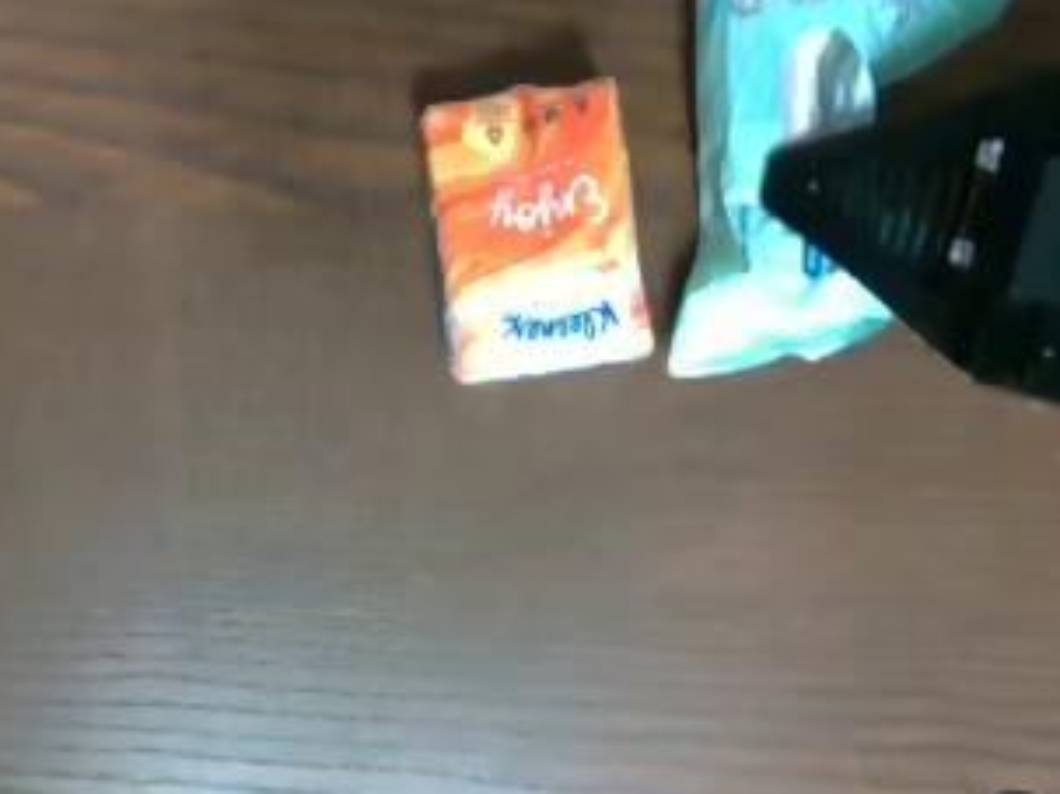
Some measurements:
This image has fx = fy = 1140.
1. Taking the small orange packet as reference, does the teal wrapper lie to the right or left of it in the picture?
right
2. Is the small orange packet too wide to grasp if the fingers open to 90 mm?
nope
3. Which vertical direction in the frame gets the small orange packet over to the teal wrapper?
up
